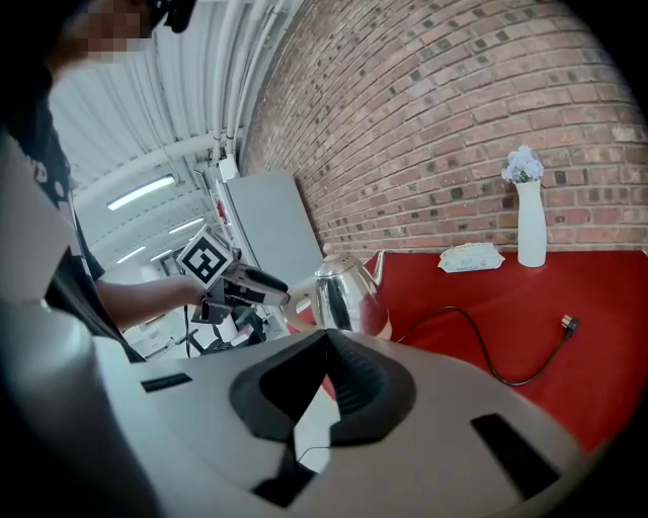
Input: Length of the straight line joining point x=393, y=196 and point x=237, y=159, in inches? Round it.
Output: roughly 117 inches
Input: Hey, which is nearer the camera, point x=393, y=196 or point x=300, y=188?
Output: point x=393, y=196
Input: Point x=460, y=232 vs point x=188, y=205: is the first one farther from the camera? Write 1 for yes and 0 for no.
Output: 0
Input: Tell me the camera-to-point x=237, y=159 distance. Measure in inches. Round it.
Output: roughly 92 inches
